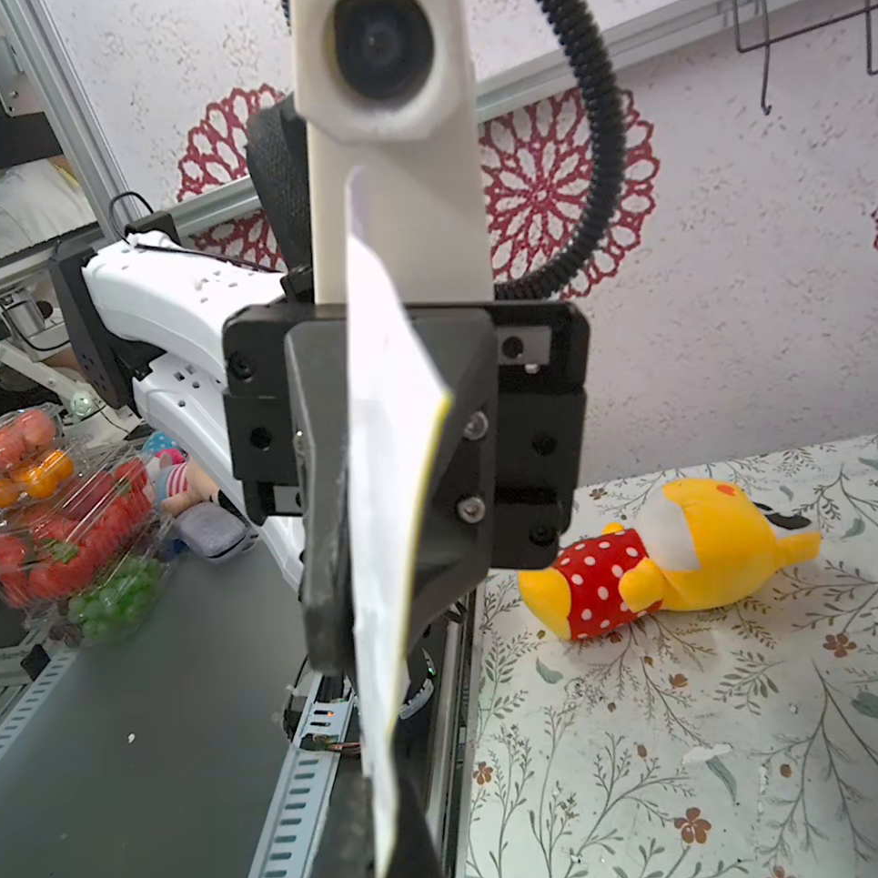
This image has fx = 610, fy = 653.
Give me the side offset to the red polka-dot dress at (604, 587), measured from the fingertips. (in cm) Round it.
About 16 centimeters right.
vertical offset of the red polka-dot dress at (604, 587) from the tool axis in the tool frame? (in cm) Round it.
Move the gripper 19 centimeters down.
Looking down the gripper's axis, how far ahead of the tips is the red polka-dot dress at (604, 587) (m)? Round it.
0.30 meters.
